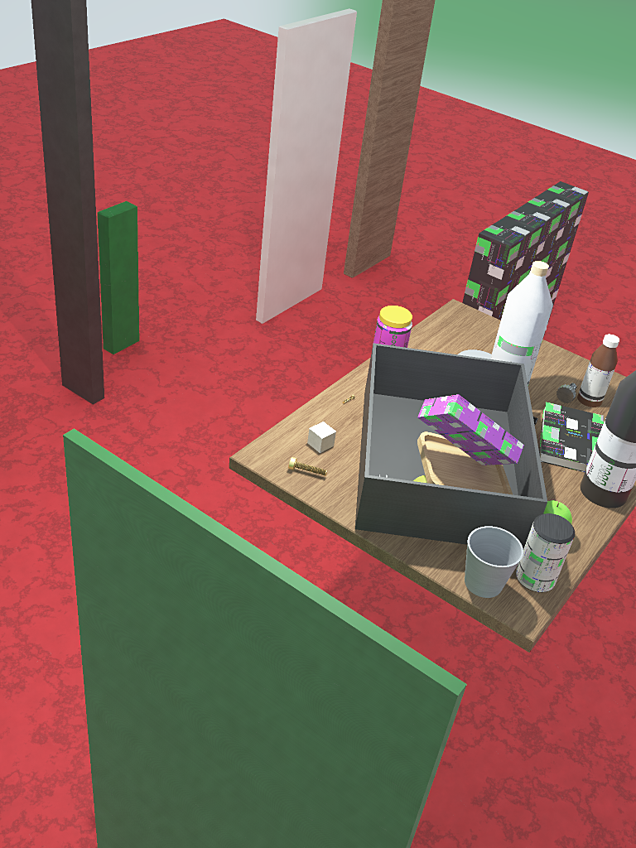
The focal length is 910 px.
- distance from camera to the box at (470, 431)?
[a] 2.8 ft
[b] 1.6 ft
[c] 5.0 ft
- c
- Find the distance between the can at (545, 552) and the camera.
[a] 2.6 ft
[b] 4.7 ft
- b
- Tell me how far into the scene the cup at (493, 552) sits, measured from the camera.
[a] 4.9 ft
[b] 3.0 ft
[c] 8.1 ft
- a
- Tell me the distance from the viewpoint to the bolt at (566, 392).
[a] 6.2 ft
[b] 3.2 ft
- a
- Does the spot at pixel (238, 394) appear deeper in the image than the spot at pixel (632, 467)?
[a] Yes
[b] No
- a
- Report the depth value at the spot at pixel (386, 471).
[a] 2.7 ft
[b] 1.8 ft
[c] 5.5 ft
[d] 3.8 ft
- c
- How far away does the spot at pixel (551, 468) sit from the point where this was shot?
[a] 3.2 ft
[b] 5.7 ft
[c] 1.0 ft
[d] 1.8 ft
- b
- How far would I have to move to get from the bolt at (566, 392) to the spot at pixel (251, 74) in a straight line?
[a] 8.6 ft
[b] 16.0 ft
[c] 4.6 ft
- b
